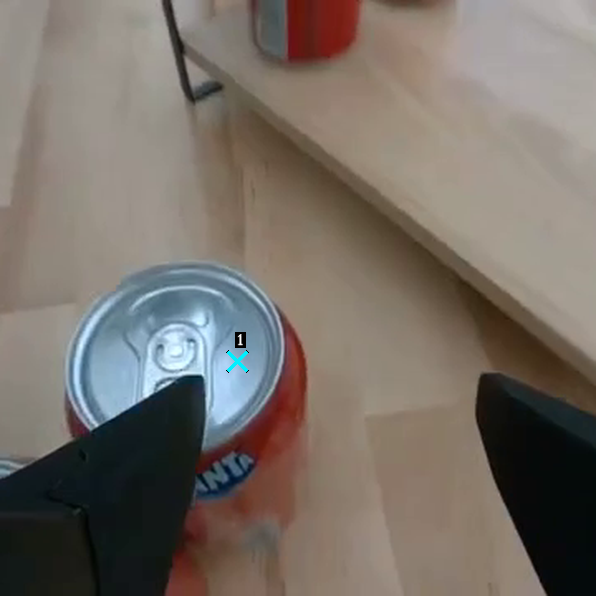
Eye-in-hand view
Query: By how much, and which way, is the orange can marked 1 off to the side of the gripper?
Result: 2.6 cm left
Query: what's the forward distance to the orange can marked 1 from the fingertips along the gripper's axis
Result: 2.2 cm
